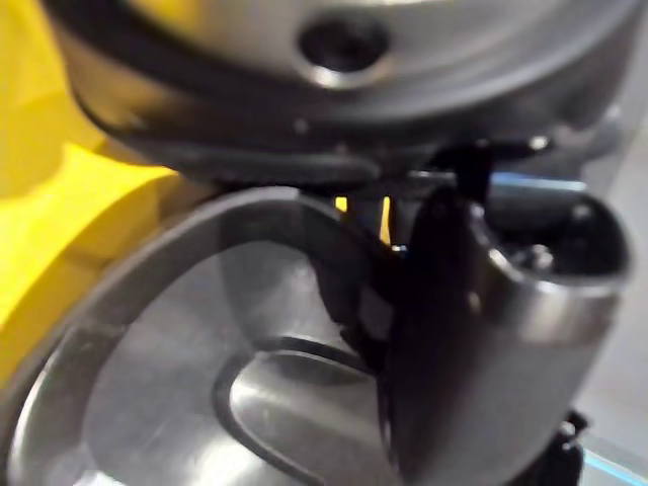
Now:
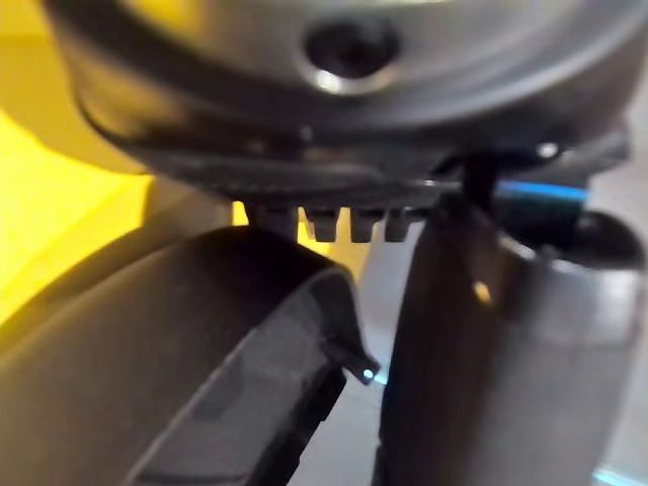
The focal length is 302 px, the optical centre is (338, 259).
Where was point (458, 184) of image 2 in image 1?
on the gripper
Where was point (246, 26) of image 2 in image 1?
moved
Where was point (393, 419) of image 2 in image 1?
on the gripper
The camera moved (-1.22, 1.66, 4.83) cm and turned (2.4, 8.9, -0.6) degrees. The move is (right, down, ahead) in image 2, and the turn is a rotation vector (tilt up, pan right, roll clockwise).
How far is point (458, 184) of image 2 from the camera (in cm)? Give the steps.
In image 1: it moves with the camera, so can't triangulate
Depth ≈ 6.0 cm
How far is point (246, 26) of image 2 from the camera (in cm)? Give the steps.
In image 1: it moved, so can't triangulate
Depth ≈ 4.6 cm
